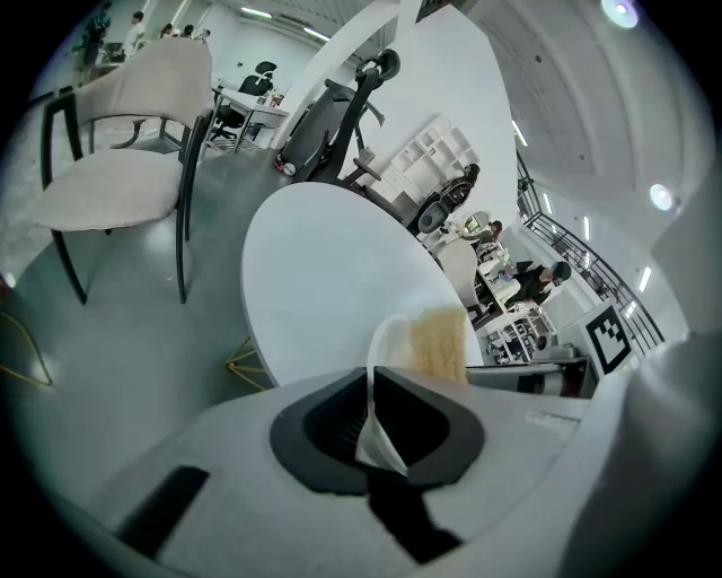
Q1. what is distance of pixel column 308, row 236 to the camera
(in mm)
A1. about 181 mm

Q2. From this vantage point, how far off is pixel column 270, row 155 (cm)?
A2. about 150.8 cm

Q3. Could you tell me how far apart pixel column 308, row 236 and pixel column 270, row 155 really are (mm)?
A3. about 2235 mm

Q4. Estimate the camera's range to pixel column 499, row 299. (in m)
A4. about 1.127 m

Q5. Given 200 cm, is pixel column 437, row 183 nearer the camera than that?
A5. no

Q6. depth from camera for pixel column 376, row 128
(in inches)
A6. about 54.5 in

